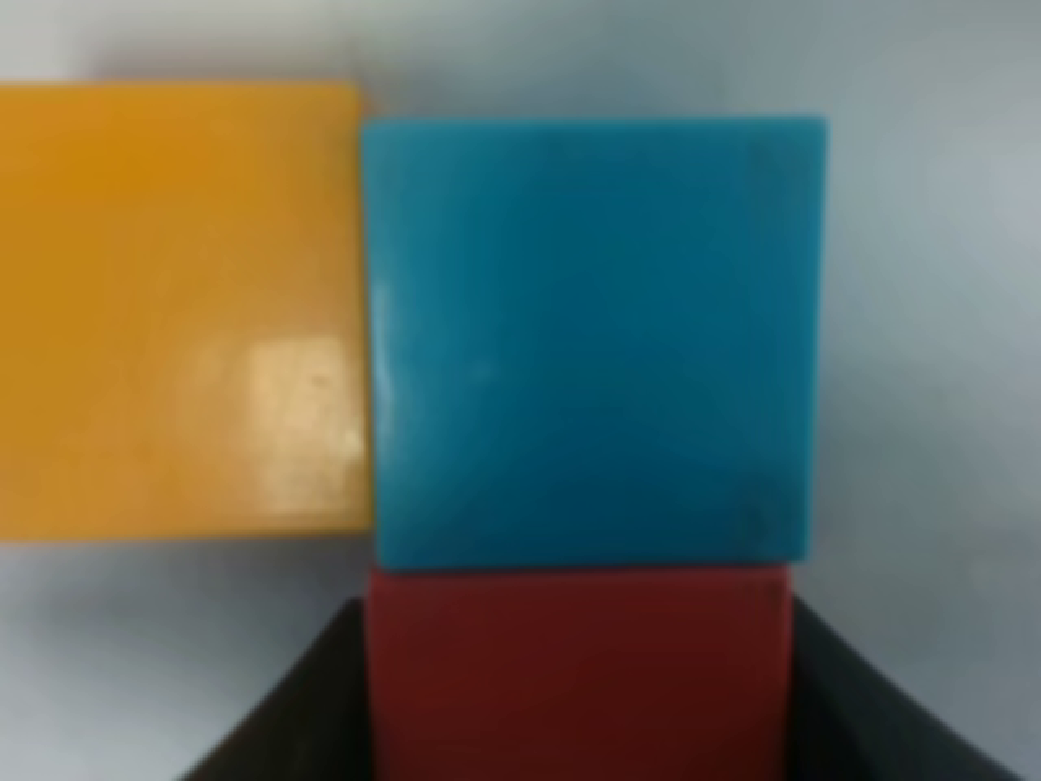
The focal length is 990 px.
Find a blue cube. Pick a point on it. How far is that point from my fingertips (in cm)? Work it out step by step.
Where the fingertips would meet: at (544, 638), depth: about 12.0 cm
Blue cube: at (594, 326), depth: about 9.7 cm
Forward = object depth - fingertip depth = 9.7 - 12.0 = -2.3 cm
Right of the fingertips: about 0.4 cm
Down from the fingertips: about -3.6 cm
Total distance = sqrt(forward^2 + right^2 + down^2) = sqrt((-2.3)^2 + 0.4^2 + (-3.6)^2) = 4.3 cm
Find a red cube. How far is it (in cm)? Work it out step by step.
Position in the image: (578, 667)
Edges: (368, 673), (788, 673)
Apparent span = 788 - 368 = 420 px
True span: about 4.3 cm
Distance = focal length * true span / apparent span = 990 * 4.3 / 420 = 10.1 cm
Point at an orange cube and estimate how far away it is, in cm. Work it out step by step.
Position in the image: (181, 311)
Edges: (185, 83), (185, 536)
Apparent span = 536 - 83 = 453 px
True span: about 4.6 cm
Distance = focal length * true span / apparent span = 990 * 4.6 / 453 = 10.1 cm
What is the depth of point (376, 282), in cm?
9.6
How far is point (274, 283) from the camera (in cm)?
10.1
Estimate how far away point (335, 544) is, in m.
0.13
